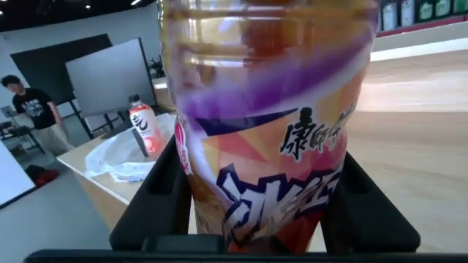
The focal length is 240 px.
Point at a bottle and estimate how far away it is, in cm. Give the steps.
Position in the image: (143, 120)
Opposite edges: (137, 130), (156, 120)
Apparent size = √((156 - 137)² + (130 - 120)²) = 21 px
Physical size ≈ 6.0 cm
Depth = focal length · physical size / apparent size = 240 · 6.0 / 21 = 68.6 cm
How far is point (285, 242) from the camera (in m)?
0.086
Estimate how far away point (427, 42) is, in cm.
40.4
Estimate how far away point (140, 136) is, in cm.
77.8
